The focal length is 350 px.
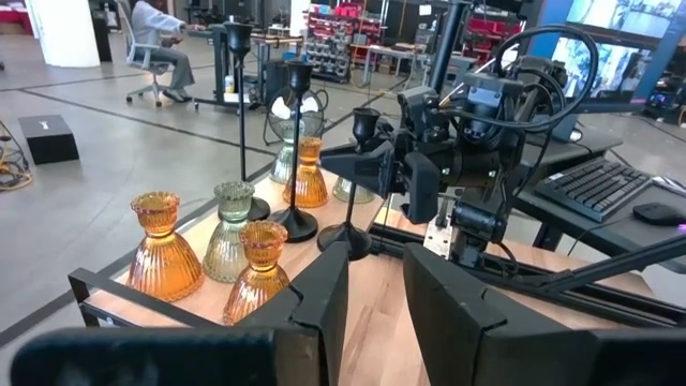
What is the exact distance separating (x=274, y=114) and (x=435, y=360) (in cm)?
339.6

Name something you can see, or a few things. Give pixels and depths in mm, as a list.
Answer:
- black holder [362, 121]: 442 mm

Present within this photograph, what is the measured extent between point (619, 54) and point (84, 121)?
4.113 meters

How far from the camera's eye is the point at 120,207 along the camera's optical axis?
2212mm

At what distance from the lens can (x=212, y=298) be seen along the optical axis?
1.088 ft

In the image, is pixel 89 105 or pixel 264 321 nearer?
pixel 264 321

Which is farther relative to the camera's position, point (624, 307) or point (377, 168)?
point (624, 307)

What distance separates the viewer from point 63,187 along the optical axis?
7.677 feet

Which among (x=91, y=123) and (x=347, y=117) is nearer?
(x=91, y=123)

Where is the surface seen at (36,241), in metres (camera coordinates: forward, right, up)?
(1.852, -1.667, -0.245)

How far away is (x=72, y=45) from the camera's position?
496.7 centimetres

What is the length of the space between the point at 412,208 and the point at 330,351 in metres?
0.275

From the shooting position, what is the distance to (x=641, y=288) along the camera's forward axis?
639 millimetres

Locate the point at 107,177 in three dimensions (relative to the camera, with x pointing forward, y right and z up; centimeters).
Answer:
(252.5, -174.9, 13.8)

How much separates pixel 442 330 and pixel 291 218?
382 millimetres

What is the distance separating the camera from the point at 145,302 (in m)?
0.280

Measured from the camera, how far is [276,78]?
13.903 feet

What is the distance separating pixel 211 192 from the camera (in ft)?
8.288
